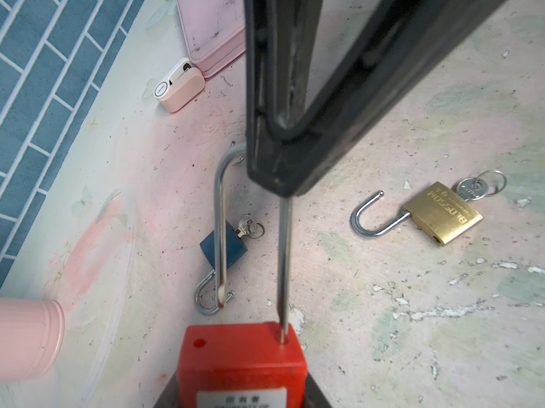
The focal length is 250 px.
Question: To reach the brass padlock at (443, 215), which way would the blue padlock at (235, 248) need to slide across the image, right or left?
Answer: right

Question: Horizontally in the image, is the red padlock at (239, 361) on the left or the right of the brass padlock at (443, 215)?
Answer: left

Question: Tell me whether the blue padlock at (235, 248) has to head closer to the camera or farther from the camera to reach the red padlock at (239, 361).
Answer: closer

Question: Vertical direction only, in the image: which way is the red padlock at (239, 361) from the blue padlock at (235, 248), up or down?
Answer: down

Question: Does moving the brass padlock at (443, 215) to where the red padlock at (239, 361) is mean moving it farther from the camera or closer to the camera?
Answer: closer

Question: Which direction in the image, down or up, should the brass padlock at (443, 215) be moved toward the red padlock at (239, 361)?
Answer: down

